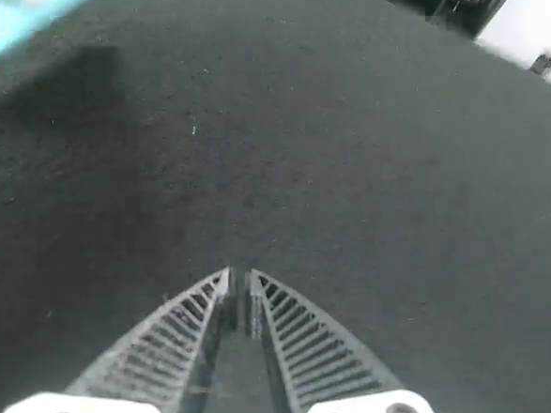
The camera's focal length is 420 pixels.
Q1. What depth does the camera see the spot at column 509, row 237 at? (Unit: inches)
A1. ~10.4 in

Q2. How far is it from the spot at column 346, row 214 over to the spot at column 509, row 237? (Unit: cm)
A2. ~10.7 cm

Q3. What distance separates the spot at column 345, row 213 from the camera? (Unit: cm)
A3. ~24.9 cm

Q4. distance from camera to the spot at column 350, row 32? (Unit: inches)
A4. ~13.0 in

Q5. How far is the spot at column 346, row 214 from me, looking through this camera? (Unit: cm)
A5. ~24.9 cm

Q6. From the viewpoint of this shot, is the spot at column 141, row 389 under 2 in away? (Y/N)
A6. N

